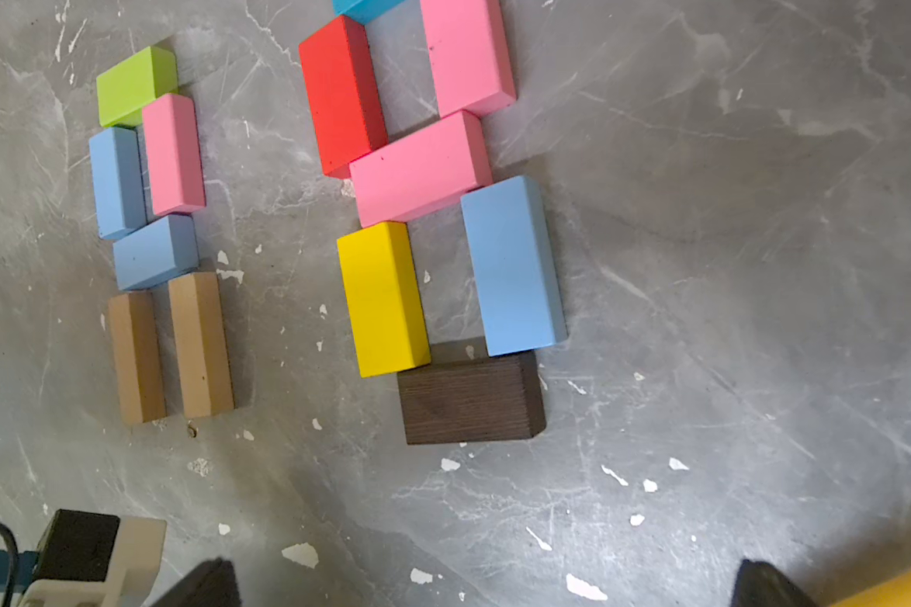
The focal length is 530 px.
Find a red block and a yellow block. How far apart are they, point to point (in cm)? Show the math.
Red block: pixel (335, 50), depth ≈ 23.3 cm
Yellow block: pixel (387, 316), depth ≈ 22.5 cm
Offset in the image plane ≈ 11.2 cm
Depth offset = 23.3 - 22.5 = 0.8 cm
Straight-line distance = √(offset in the image plane² + depth offset²) = √(11.2² + 0.8²) = 11.2 cm
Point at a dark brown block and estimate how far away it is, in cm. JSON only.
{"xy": [475, 400], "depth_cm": 20.7}
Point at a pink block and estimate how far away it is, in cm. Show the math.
Pixel: (465, 41)
Opposite edges: (425, 33), (501, 19)
Apparent size = √((501 - 425)² + (33 - 19)²) = 77 px
Real size ≈ 3.1 cm
Distance = focal length × real size / apparent size = 530 × 3.1 / 77 = 21.3 cm
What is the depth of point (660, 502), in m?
0.189
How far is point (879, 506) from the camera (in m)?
0.159
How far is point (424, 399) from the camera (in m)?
0.218
